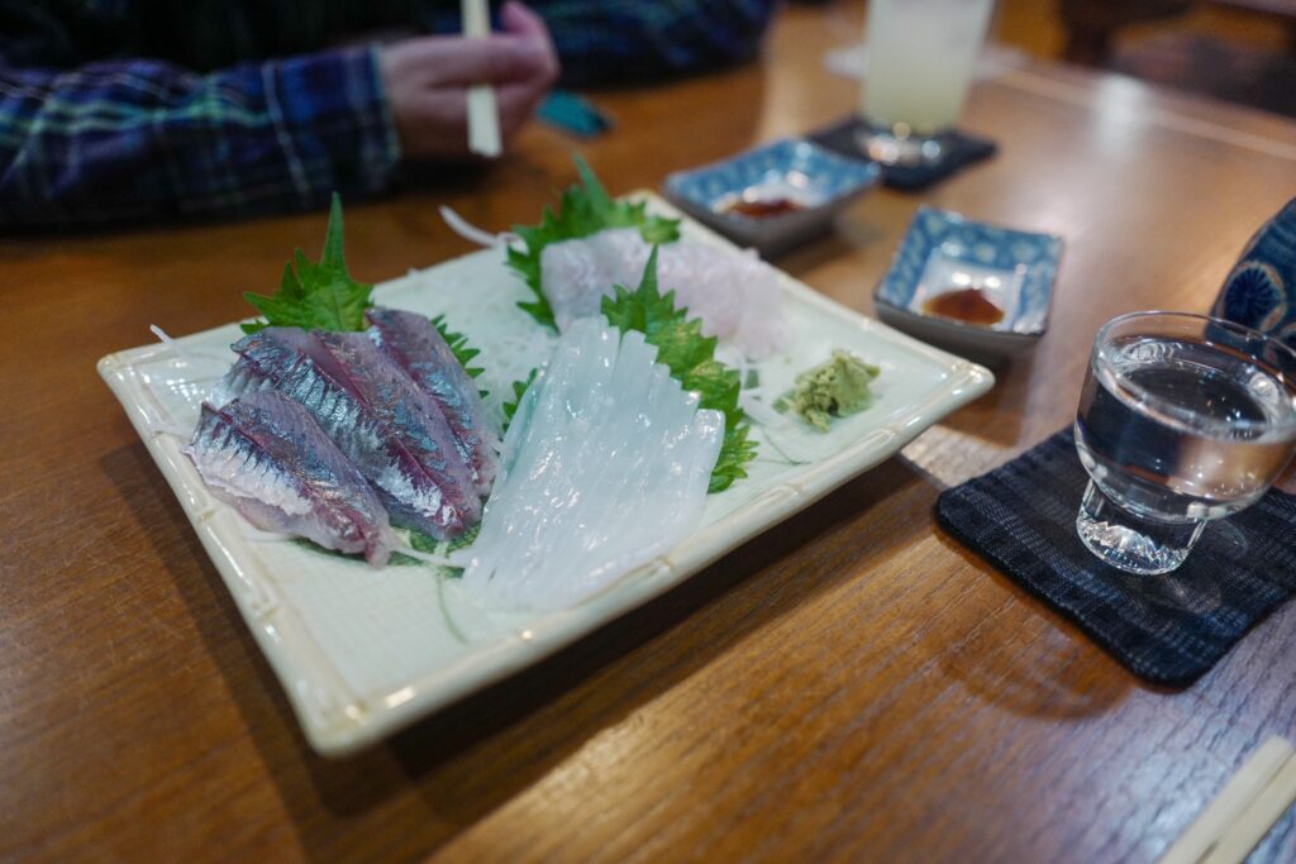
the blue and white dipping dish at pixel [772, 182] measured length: 3.6 inches
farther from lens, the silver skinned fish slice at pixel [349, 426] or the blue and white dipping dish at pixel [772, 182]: The blue and white dipping dish
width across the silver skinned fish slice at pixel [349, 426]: 1.1 inches
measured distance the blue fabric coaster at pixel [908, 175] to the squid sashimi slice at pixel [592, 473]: 11.6 inches
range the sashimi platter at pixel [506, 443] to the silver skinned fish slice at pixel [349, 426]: 1.7 inches
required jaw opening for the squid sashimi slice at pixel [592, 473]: 2.2 inches
